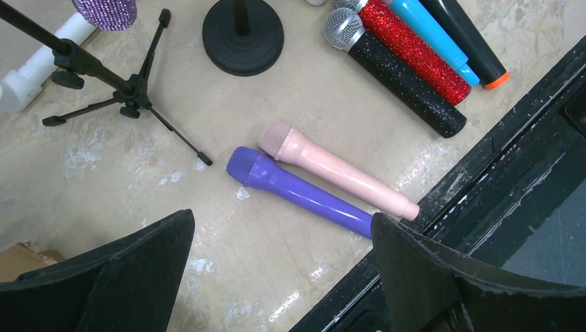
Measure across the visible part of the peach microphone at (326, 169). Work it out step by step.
True size: about 22.8 cm
Edge pixels: (264, 131), (409, 220)
Apparent size = sqrt((409 - 264)^2 + (220 - 131)^2) = 170 px
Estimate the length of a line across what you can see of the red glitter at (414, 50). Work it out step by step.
True size: about 3.7 cm
Edge pixels: (405, 62), (423, 41)
Apparent size = sqrt((423 - 405)^2 + (62 - 41)^2) = 28 px
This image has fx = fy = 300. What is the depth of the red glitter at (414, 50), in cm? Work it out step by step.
Depth = focal length * true size / apparent size = 300 * 3.7 / 28 = 39.6 cm
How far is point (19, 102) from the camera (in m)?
0.36
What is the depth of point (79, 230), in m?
0.38
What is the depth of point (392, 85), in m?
0.40
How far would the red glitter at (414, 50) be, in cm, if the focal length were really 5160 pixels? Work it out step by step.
Depth = focal length * true size / apparent size = 5160 * 3.7 / 28 = 681.9 cm
